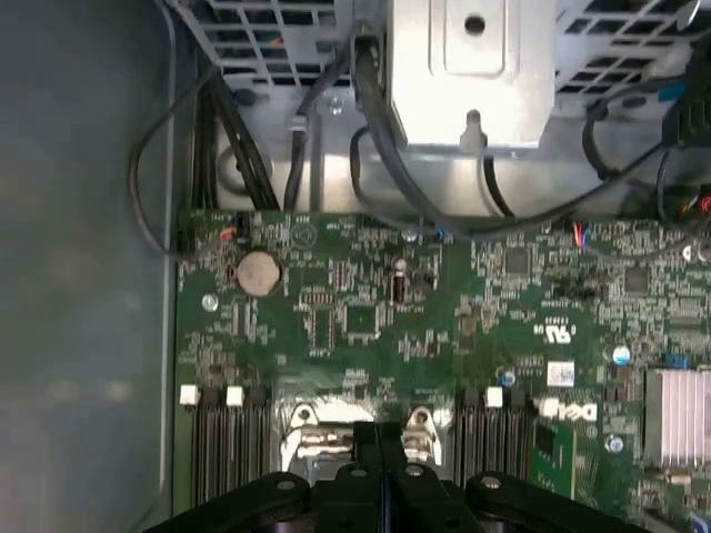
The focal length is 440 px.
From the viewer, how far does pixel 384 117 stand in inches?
5.47

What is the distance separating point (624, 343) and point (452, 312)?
8.4cm

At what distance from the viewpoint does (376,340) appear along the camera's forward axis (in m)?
0.210

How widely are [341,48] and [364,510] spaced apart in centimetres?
16.5

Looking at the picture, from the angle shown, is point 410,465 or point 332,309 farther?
point 332,309

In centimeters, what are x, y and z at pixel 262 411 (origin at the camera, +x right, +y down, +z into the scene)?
(-4.2, 6.6, 20.8)

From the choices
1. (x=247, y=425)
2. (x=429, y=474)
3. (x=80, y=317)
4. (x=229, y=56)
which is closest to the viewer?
(x=429, y=474)

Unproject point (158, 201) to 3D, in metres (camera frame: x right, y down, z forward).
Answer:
(-0.086, -0.031, 0.194)

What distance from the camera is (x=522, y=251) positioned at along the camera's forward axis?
0.210 m

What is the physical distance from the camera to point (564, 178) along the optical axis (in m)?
0.225

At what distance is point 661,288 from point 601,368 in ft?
0.158

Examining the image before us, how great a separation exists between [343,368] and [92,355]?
0.106m

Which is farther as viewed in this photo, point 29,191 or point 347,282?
point 347,282

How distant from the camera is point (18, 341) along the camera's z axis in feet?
0.373

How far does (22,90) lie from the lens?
111mm

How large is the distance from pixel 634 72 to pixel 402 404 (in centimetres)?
18.3

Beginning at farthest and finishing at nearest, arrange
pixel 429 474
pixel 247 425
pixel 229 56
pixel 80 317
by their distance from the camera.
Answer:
pixel 247 425 → pixel 229 56 → pixel 80 317 → pixel 429 474

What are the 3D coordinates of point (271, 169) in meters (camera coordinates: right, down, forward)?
(-0.042, -0.053, 0.227)

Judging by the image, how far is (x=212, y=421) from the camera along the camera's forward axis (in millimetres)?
208

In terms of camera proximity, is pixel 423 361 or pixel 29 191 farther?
pixel 423 361

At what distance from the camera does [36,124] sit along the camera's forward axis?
0.116 meters

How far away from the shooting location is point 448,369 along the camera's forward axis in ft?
0.688
